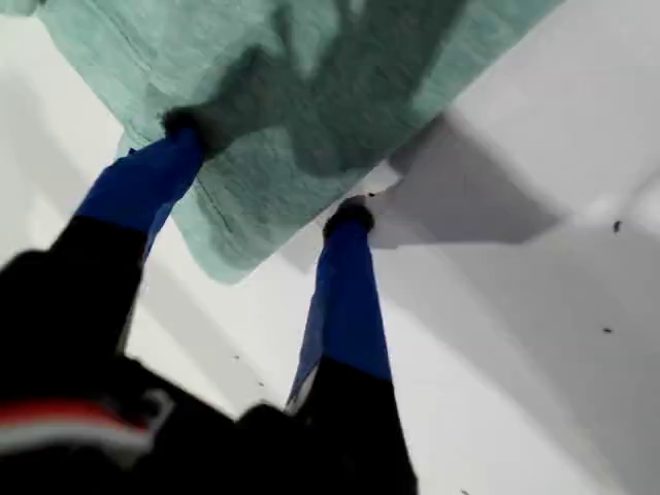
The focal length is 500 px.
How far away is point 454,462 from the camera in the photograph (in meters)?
0.170
